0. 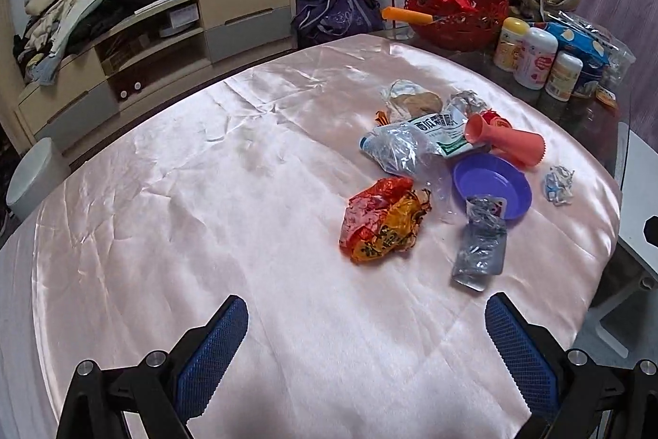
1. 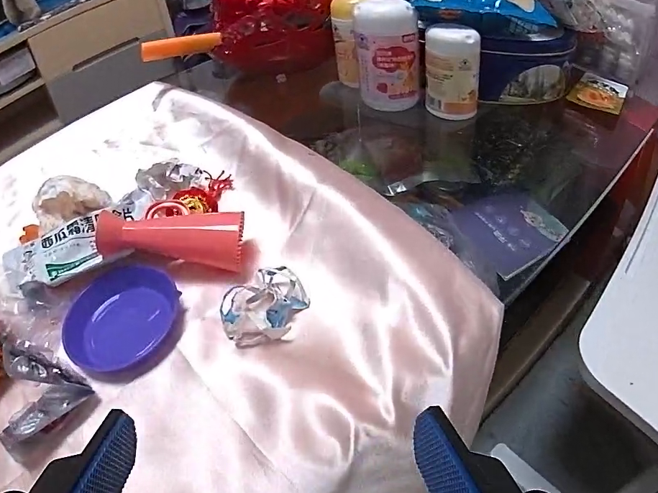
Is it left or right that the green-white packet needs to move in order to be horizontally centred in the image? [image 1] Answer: right
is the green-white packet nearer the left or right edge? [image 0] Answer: right
